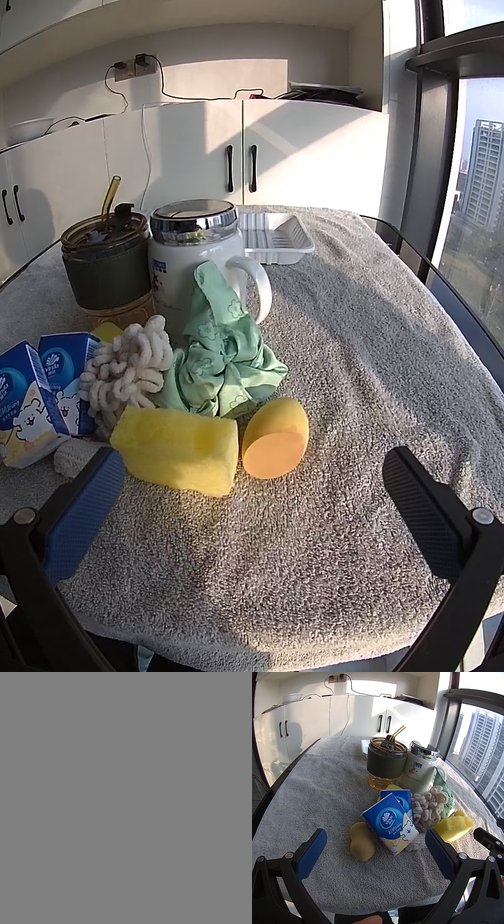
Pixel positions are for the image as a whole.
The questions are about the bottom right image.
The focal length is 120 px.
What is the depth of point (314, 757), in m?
0.39
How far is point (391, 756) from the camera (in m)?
0.23
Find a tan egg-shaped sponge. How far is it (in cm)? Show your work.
Pixel: (361, 844)
Opposite edges: (350, 842), (374, 841)
Apparent span = √((374 − 350)² + (842 − 841)²) = 24 px
Physical span ≈ 3.2 cm
Depth = focal length × physical span ÷ apparent span = 120 × 3.2 ÷ 24 = 16.0 cm
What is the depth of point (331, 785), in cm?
28.7
